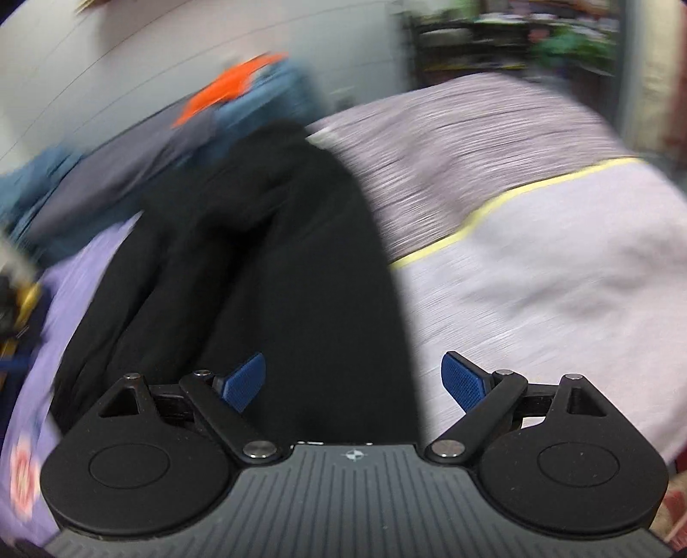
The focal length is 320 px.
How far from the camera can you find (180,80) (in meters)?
1.15

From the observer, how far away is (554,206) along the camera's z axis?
0.757 ft

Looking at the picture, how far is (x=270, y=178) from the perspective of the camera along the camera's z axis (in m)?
0.38

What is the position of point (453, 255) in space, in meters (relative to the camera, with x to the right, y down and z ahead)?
(0.090, -0.023, 0.278)

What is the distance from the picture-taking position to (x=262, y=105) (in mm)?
772

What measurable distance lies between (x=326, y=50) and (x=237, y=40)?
1.329 feet

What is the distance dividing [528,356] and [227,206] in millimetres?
349

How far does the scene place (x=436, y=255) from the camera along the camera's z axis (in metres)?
0.28

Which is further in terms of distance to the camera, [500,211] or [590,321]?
[500,211]

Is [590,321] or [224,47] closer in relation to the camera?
[590,321]

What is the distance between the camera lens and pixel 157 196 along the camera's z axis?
42.1 centimetres

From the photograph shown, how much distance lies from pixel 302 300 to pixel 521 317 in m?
0.18

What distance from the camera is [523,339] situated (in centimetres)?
21.6

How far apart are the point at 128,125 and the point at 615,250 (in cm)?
202.7

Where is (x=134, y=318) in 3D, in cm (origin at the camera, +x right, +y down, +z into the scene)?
(-27.0, 4.7, 32.2)

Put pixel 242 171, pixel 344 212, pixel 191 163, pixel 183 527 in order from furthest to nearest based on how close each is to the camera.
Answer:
pixel 191 163 → pixel 242 171 → pixel 344 212 → pixel 183 527

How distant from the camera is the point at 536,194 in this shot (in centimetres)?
24.4

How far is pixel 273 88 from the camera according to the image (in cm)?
76.6

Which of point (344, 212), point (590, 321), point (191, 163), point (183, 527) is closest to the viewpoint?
point (183, 527)

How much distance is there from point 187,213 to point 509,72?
919 mm

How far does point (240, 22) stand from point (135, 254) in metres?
1.26

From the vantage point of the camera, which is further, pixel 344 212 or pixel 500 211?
pixel 344 212

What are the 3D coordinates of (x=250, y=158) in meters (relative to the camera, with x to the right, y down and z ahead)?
(-0.156, -0.185, 0.440)
